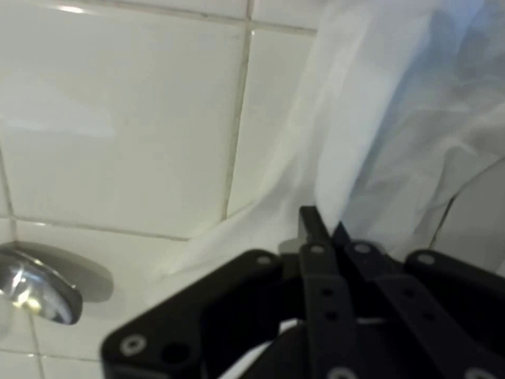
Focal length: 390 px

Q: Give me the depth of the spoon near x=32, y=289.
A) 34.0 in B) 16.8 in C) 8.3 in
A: C
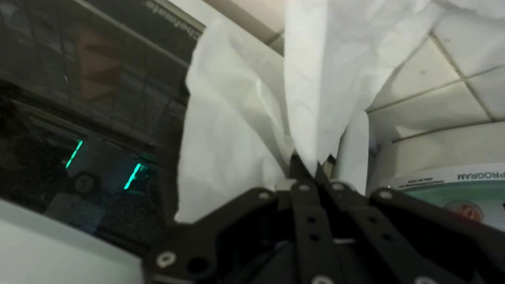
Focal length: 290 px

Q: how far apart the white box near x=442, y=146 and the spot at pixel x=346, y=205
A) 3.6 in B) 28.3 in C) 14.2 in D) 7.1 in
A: D
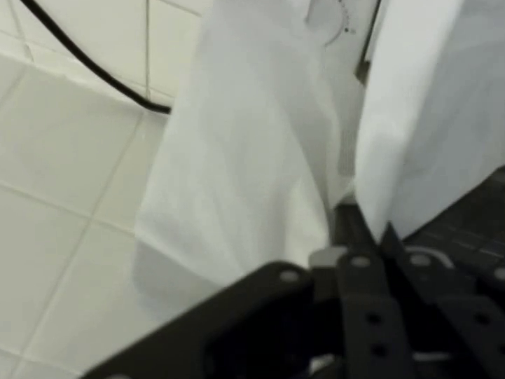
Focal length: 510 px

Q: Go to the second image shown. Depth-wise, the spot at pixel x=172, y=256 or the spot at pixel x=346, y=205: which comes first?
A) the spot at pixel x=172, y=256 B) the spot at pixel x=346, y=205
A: A
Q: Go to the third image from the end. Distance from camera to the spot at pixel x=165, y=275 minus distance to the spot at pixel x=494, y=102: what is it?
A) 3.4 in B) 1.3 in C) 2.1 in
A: C
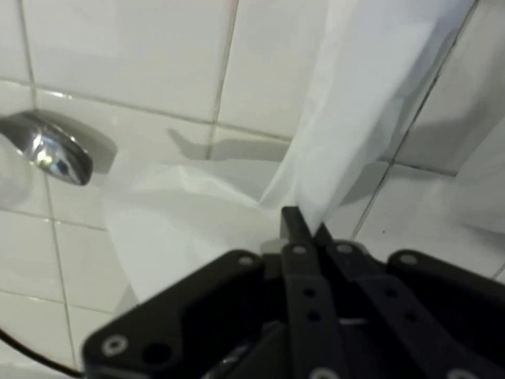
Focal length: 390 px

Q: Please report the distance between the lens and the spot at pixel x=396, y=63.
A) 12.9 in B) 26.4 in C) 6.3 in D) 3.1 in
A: C
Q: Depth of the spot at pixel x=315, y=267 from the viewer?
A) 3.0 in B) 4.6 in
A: B
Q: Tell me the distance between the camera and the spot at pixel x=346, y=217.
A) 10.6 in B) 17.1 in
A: A
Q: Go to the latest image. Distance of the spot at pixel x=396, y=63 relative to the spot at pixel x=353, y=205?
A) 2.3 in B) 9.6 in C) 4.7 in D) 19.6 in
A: C
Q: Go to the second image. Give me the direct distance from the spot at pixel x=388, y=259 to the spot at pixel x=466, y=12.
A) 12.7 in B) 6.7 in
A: B
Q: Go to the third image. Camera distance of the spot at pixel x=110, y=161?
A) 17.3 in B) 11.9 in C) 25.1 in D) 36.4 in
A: A
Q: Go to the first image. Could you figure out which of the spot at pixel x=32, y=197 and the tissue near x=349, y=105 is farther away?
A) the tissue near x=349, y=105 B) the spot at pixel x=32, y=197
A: B
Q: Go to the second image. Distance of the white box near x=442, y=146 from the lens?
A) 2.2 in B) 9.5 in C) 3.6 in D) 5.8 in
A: B
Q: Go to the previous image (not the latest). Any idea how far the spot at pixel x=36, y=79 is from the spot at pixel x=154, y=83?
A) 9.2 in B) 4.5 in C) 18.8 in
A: B
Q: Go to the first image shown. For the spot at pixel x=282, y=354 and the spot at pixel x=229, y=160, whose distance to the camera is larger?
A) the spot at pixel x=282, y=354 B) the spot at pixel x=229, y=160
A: B
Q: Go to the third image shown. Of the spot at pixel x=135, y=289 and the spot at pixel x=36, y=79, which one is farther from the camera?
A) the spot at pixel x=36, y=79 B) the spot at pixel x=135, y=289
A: A
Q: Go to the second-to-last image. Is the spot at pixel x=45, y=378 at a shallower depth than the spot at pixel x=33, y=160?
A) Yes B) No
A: A
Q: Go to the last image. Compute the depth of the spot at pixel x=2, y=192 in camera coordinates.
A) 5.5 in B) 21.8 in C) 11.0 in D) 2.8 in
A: C
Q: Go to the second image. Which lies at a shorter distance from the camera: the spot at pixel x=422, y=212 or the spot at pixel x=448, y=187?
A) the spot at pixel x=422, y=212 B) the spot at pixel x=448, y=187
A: A
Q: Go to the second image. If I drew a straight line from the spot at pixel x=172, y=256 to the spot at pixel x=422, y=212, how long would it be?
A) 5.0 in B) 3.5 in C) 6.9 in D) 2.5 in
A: B
